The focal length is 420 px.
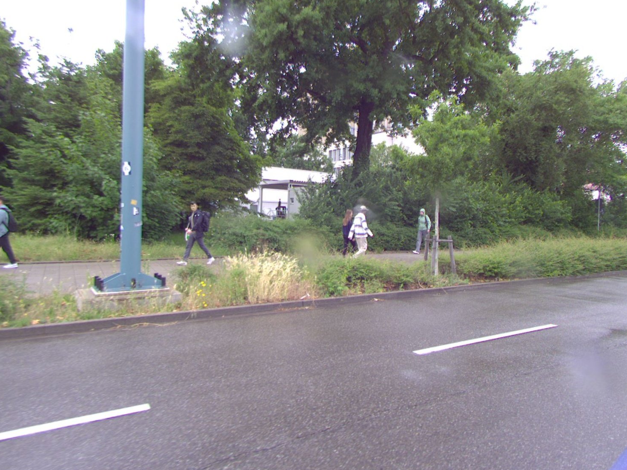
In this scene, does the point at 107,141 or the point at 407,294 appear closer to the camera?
the point at 407,294

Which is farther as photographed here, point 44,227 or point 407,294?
point 44,227

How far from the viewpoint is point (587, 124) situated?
27654 mm

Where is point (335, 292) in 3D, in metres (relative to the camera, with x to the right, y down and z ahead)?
(0.44, 1.11, 8.42)

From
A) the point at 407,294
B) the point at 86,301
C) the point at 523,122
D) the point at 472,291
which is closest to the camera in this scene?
the point at 86,301

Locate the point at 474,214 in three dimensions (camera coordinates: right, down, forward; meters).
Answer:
(7.81, -0.95, 20.53)

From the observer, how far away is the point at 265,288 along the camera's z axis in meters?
7.72

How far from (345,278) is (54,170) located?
10.8 metres

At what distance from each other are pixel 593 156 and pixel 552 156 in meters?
2.90

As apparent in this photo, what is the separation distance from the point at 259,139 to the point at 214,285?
99.7 ft

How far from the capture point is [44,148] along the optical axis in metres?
15.0

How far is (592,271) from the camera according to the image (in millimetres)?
12931

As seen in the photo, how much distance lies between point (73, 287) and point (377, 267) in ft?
20.9

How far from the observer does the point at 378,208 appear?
706 inches

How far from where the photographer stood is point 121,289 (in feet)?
22.3

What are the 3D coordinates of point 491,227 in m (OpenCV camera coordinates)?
(8.87, -0.36, 21.10)

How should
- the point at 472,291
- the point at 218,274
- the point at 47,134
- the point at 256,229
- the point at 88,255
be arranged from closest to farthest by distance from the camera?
the point at 218,274 < the point at 472,291 < the point at 88,255 < the point at 256,229 < the point at 47,134

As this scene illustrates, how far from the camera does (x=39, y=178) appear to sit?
15157mm

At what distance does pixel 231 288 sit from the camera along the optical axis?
298 inches

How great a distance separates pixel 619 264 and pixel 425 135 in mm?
8698

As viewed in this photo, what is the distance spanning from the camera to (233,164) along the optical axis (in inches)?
1054

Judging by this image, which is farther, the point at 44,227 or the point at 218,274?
the point at 44,227

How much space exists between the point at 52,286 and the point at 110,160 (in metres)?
7.91
